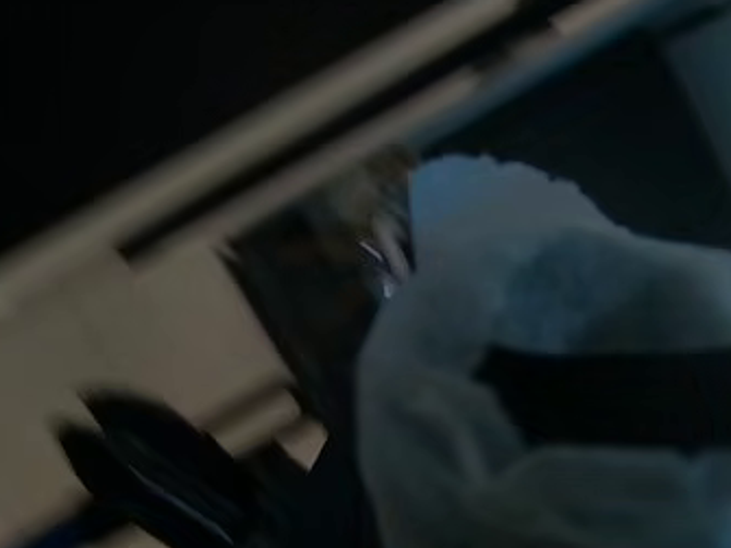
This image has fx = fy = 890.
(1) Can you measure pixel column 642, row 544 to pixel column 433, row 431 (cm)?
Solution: 2.4
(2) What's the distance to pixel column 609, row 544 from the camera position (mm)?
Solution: 84
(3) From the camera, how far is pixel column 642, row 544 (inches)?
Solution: 3.3
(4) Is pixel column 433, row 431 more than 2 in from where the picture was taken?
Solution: Yes.
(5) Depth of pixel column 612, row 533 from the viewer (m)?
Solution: 0.085
